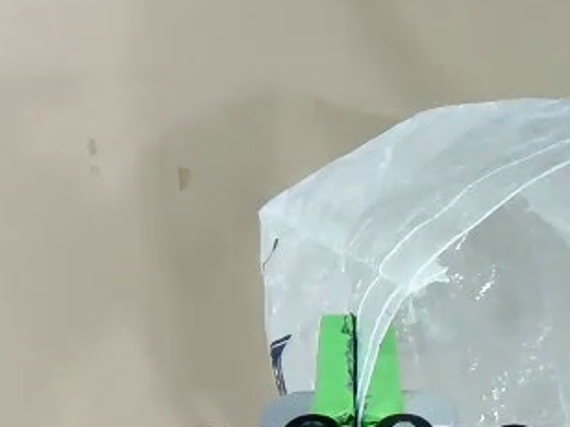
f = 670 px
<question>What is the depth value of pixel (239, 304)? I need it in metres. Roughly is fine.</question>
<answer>0.42 metres.</answer>
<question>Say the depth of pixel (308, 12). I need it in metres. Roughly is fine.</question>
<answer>0.43 metres.</answer>
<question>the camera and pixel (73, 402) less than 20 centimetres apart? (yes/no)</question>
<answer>No.</answer>
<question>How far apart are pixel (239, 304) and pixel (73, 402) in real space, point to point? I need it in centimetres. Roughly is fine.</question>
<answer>12 centimetres.</answer>
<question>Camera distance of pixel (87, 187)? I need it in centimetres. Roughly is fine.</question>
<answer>40 centimetres.</answer>
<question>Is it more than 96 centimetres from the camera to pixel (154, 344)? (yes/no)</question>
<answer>No.</answer>
